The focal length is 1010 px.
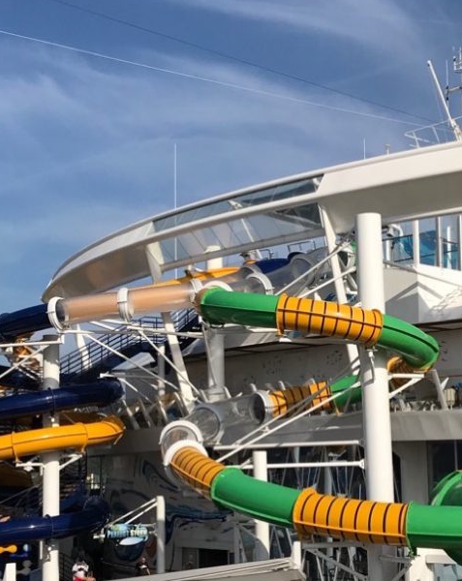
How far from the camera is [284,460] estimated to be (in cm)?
2299

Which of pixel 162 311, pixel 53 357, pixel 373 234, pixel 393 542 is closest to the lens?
pixel 393 542

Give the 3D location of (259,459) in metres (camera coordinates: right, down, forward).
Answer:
(0.49, 2.97, 17.68)

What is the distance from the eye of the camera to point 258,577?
1301 cm

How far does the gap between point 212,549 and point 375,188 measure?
12.0 m

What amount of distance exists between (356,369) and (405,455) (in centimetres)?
377

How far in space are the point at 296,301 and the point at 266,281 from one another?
4.98 metres

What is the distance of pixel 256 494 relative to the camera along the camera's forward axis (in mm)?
14878

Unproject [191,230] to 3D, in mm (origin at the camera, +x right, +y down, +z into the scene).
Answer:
(-773, -1157, 19676)

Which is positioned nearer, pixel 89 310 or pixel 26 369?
pixel 89 310

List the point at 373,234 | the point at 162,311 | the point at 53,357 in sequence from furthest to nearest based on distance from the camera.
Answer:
the point at 53,357 > the point at 162,311 > the point at 373,234

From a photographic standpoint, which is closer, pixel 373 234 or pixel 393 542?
pixel 393 542

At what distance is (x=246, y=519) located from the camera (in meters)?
23.2

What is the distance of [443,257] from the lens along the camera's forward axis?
2672 centimetres

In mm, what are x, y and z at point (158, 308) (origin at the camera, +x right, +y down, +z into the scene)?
(-1491, 369, 20722)

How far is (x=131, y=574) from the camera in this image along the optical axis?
26454 mm

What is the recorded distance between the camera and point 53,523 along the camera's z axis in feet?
75.8

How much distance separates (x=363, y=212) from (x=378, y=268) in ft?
4.64

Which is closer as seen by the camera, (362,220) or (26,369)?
(362,220)

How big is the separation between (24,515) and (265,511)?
1493 cm

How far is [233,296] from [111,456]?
1518 cm

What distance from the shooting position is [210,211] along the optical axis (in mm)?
19307

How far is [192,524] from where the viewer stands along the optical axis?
83.8 feet
